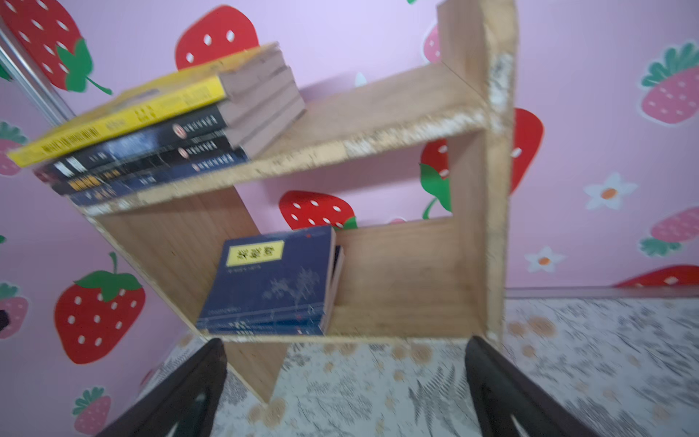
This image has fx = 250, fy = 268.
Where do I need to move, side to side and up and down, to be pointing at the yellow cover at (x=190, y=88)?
10.4 cm to the left and 8.5 cm up
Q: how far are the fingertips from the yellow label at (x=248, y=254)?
32.5 cm
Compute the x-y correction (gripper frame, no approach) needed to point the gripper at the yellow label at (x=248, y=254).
15.4 cm to the left and 13.4 cm down
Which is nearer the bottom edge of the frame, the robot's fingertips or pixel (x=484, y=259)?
The robot's fingertips
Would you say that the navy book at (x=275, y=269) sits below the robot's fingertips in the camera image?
No
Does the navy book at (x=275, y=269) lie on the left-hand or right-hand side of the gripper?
Left
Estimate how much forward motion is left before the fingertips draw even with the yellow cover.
11.5 cm
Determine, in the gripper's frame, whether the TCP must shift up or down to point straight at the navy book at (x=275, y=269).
Down
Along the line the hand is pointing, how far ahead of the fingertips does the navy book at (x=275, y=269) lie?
21.9 cm
